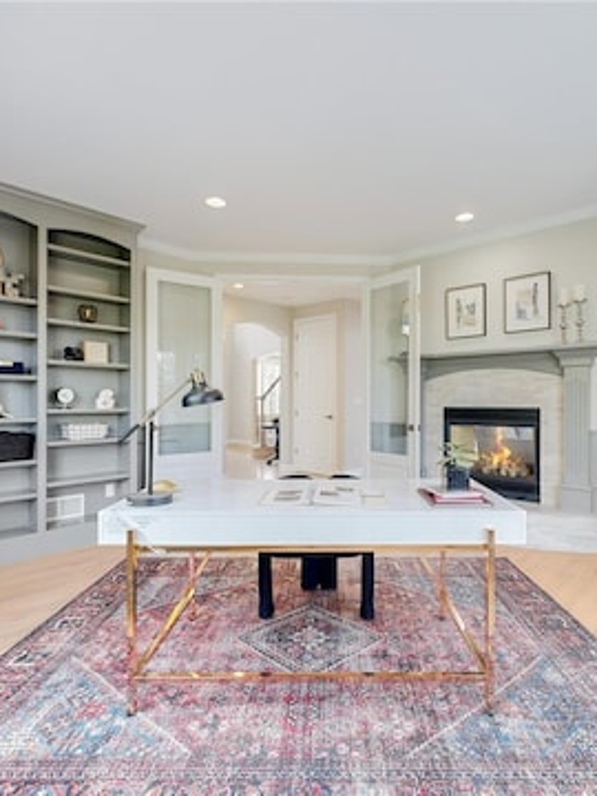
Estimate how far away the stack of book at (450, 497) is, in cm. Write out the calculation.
Opposite edges: (422, 495), (487, 498)
Actual size ~ 25.6 cm
Apparent size = sqrt((487 - 422)**2 + (498 - 495)**2) = 65 px
Focal length ~ 520 px
Depth = focal length * actual size / apparent size = 520 * 25.6 / 65 = 204.8 cm
